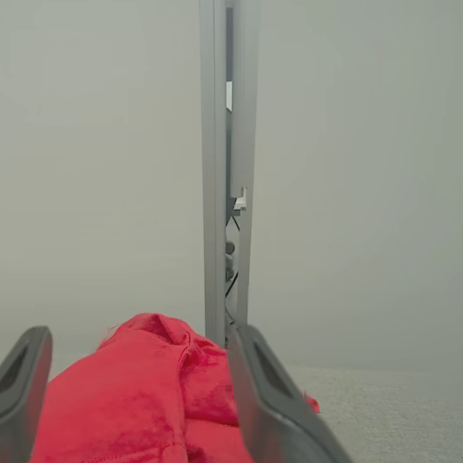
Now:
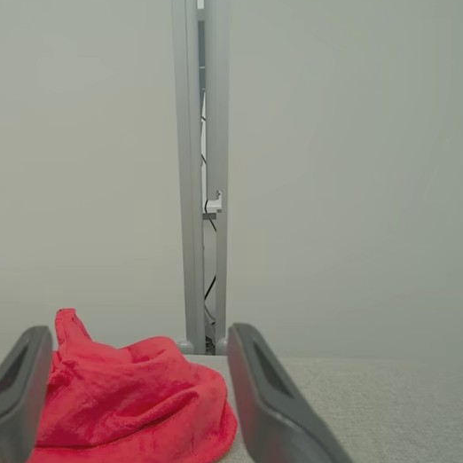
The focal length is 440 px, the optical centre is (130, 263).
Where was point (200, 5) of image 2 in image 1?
out of view
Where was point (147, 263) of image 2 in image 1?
[166, 262]
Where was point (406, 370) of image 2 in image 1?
[447, 386]
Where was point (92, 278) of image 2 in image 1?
[109, 276]
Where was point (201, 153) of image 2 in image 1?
[226, 146]
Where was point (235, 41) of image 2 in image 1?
[264, 29]
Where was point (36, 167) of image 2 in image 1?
[53, 160]
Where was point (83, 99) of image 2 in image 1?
[103, 90]
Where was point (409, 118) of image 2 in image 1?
[450, 112]
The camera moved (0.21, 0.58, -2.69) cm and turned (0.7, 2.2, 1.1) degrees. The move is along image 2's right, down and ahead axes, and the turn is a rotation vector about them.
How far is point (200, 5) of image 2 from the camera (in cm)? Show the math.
In image 1: out of view, so can't triangulate
Depth by eye ≈ 62.7 cm
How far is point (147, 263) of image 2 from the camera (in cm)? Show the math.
In image 1: (166, 262)
Lens distortion: small
With the camera's turn undone = (166, 262) rotated by (-0.7, -2.2, -1.1) degrees = (149, 267)
Parallax in y = 267 - 263 = 4 px, too small to triangulate
Depth by eye ≈ 74.6 cm
